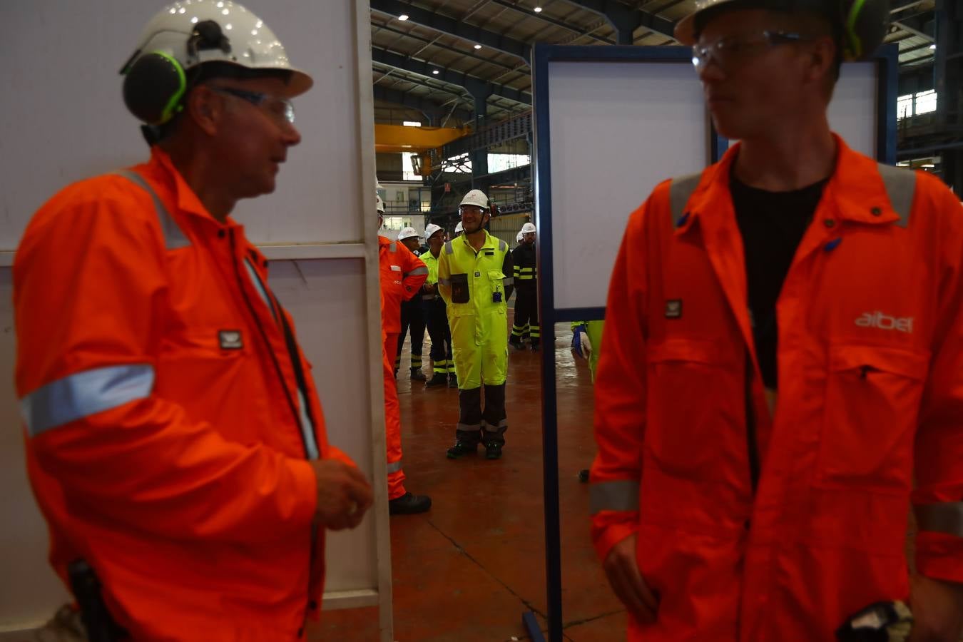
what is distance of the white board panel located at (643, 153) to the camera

2.83 m

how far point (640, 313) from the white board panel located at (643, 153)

1.04 m

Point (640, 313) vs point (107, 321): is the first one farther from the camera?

Yes

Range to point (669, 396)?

1.83 m

